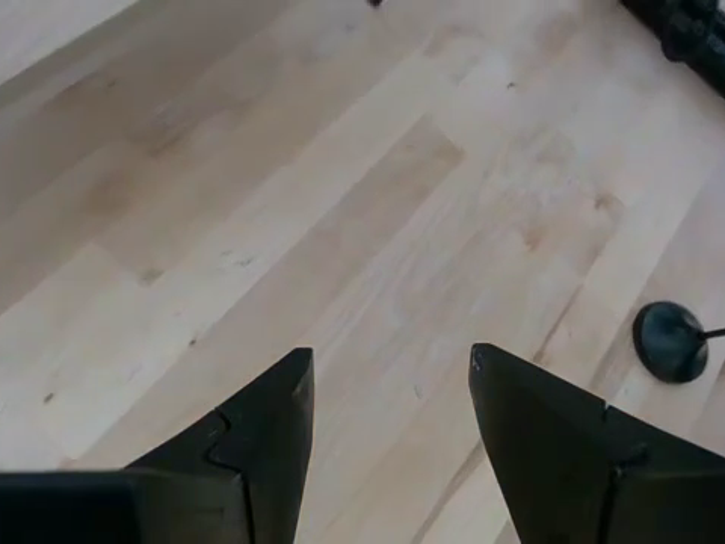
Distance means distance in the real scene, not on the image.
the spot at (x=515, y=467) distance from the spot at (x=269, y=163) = 30.8cm
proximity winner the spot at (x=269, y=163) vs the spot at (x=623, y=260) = The spot at (x=269, y=163)
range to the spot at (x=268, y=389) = 8.2cm
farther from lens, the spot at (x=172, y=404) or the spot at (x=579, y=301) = The spot at (x=579, y=301)
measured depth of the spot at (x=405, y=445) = 32.8cm
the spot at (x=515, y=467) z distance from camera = 8.5cm
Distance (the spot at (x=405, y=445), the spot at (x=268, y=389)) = 26.7cm
